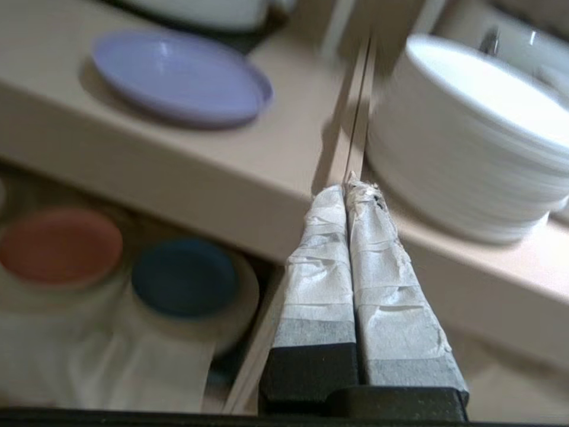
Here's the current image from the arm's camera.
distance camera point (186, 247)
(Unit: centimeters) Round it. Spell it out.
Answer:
Eighty centimetres.
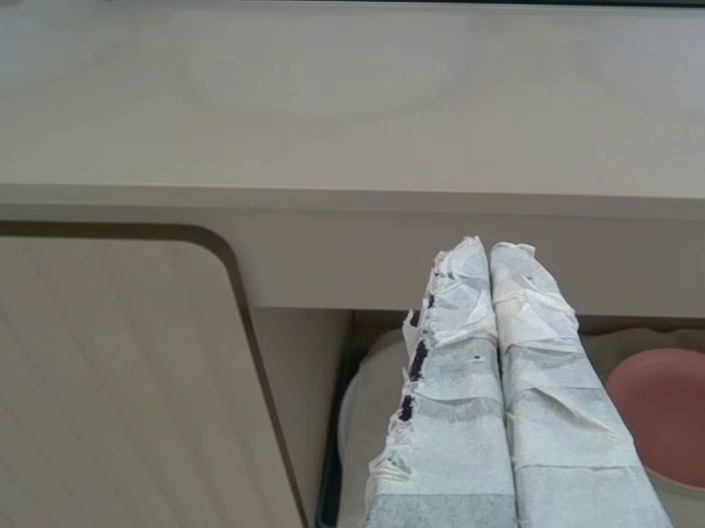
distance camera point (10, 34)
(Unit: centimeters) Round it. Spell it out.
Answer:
Fifty-six centimetres.
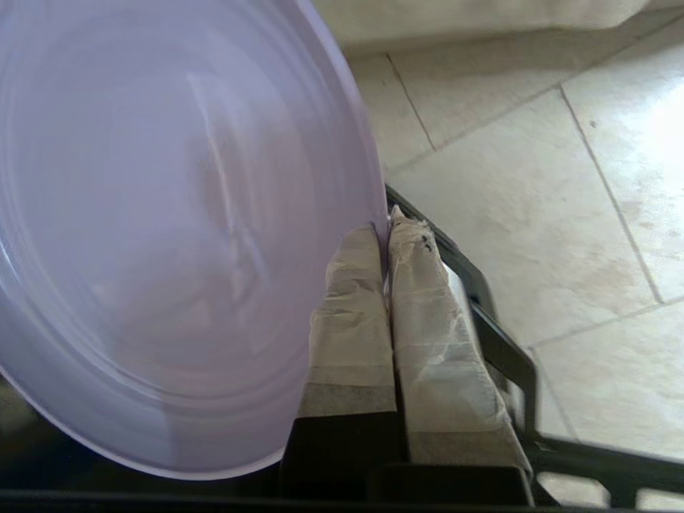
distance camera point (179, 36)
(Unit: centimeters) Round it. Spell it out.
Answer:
Sixteen centimetres.
